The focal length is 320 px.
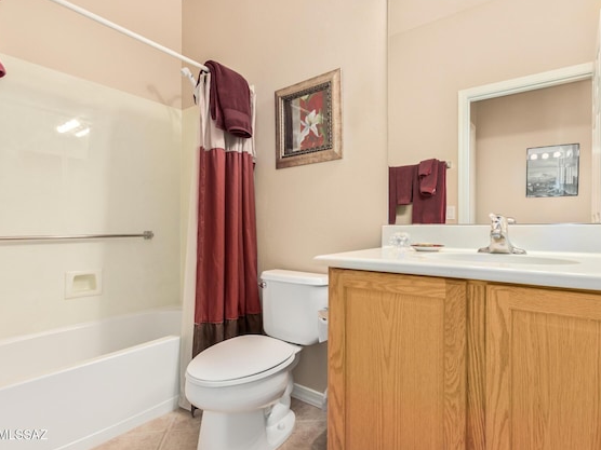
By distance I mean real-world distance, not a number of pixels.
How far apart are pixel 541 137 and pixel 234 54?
178 centimetres

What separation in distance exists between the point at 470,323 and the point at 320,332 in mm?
751

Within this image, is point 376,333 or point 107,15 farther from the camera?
point 107,15

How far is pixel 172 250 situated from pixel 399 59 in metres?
1.91

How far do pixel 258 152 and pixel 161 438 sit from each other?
155cm

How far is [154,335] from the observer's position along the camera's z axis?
209 centimetres

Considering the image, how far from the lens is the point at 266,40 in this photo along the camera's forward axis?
187cm

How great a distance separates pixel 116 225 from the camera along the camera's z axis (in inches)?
79.6

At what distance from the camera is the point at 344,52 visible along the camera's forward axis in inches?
61.1

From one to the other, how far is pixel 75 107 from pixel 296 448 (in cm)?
214

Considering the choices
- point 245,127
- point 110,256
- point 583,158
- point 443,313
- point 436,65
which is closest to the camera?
point 443,313

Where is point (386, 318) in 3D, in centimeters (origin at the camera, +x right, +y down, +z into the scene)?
(24, 26, 89)

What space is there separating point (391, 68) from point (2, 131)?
1923 mm

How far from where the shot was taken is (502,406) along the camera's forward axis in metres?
0.73

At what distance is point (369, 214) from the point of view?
150 centimetres

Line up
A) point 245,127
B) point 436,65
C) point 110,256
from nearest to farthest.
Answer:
point 436,65, point 245,127, point 110,256

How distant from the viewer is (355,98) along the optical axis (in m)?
1.53

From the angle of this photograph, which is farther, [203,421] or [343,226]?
[343,226]

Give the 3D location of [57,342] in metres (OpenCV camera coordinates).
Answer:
(-1.30, 0.63, 1.69)

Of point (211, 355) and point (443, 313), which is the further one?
point (211, 355)

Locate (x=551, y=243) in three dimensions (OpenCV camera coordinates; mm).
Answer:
(878, 64, 1106)

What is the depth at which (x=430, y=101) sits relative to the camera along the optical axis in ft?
4.50

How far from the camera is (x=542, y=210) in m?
1.14
